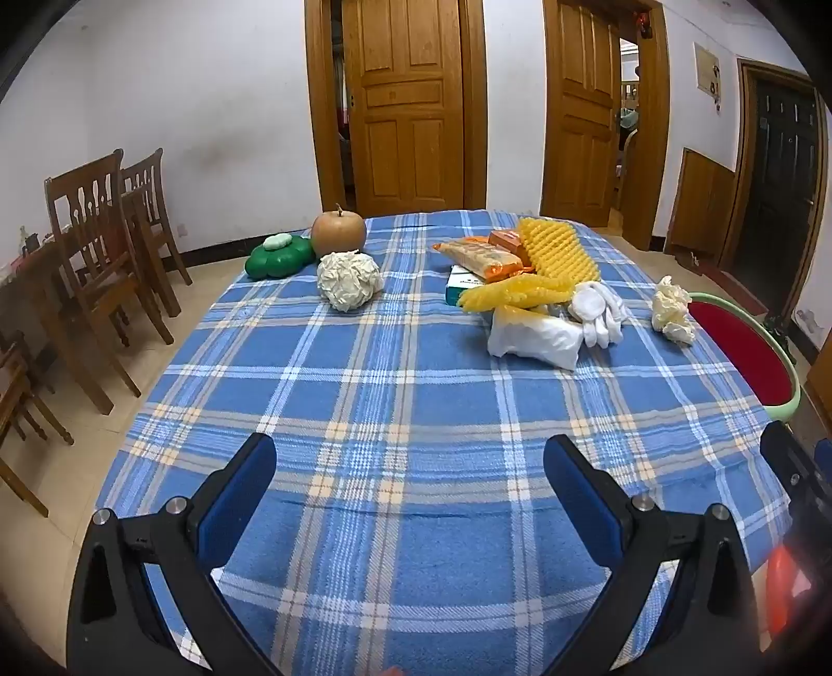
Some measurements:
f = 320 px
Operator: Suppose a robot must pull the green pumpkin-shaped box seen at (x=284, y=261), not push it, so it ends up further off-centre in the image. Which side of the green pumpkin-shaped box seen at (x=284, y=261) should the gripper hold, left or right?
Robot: Left.
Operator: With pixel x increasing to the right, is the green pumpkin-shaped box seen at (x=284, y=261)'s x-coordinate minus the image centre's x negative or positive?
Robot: Negative.
